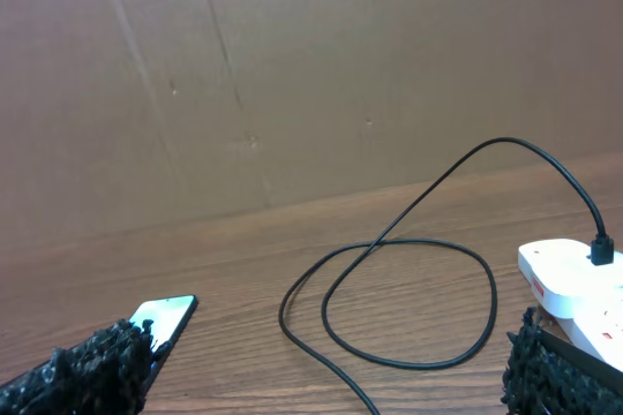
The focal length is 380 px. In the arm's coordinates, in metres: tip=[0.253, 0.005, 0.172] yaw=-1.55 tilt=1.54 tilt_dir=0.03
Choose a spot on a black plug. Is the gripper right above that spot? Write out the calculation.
Black plug: at (602, 246)
Where the gripper would land: below the picture
Offset right in the picture ≈ 0.178 m
Offset up in the picture ≈ 0.164 m
Picture right, in the arm's axes = (cos(yaw), sin(yaw)) = (cos(-1.55), sin(-1.55)) = (0.021, -1.000)
Picture up, in the arm's axes = (-sin(yaw), cos(yaw)) = (1.000, 0.021)
Move = offset right × picture right + offset up × picture up = 0.178 × (0.021, -1.000) + 0.164 × (1.000, 0.021) = (0.168, -0.175) m
Goal = tip + move = (0.253, 0.005) + (0.168, -0.175) = (0.421, -0.170) m
Distance to move = √(0.168² + (-0.175)²) = 0.243 m
Lined up (within 0.02 m)? 0.243 ≥ 0.02, so no
